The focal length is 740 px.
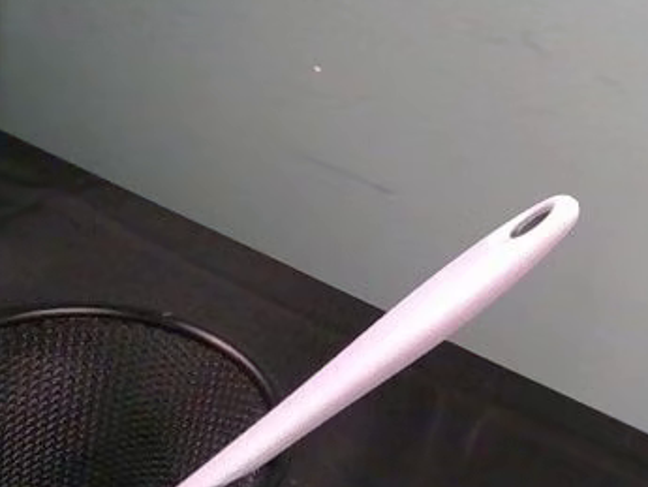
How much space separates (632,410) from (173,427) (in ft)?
2.087

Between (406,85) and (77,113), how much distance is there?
0.410 metres

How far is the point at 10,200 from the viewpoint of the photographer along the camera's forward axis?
0.449 m

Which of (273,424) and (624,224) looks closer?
(273,424)

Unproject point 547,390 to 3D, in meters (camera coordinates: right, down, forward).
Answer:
(0.128, 0.084, 0.410)

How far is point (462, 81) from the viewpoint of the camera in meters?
0.696

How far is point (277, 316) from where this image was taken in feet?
1.342

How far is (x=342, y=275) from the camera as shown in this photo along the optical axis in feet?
2.700

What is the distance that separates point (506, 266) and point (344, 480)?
199 millimetres

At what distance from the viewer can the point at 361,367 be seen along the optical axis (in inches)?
6.31

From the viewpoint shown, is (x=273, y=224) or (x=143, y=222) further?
(x=273, y=224)

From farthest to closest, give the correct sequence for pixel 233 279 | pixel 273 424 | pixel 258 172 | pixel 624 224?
pixel 258 172
pixel 624 224
pixel 233 279
pixel 273 424

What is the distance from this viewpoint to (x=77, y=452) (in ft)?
0.737

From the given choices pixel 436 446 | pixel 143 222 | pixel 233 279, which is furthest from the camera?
pixel 143 222

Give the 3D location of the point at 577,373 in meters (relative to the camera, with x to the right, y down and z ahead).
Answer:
(0.264, 0.136, 0.742)

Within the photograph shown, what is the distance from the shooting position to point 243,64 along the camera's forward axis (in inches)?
31.22

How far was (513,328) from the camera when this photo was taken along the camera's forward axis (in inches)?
29.76

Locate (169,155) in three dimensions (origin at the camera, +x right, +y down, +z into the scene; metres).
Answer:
(-0.171, -0.099, 0.872)

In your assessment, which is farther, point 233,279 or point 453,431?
point 233,279

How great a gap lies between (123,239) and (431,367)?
0.189 m

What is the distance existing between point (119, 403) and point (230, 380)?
0.036 metres

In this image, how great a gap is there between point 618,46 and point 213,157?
1.461ft

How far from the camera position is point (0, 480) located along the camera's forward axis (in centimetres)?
21.0
